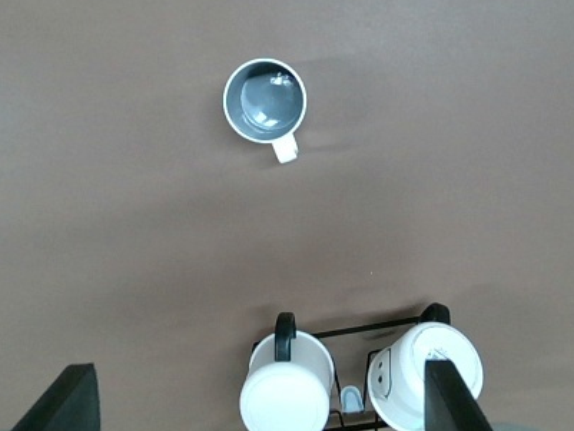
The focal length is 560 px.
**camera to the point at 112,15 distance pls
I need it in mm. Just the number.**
619

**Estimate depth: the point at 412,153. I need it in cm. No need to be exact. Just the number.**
63

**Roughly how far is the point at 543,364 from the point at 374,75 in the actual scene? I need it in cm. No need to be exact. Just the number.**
40

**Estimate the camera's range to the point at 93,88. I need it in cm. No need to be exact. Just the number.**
64

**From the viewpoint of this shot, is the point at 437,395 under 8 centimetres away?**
No

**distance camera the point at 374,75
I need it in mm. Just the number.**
615

